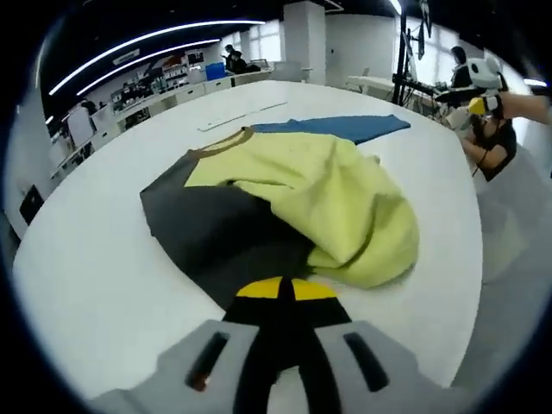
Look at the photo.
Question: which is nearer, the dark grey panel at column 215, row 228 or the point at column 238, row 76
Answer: the dark grey panel at column 215, row 228

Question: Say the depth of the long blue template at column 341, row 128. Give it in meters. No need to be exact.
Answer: 0.35 meters

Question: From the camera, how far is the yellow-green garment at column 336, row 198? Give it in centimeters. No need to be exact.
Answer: 15 centimeters

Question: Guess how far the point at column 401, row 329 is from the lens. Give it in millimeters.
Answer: 95 millimeters

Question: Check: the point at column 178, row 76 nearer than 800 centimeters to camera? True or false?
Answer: true

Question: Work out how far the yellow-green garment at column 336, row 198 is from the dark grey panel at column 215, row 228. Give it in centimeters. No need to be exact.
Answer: 11 centimeters

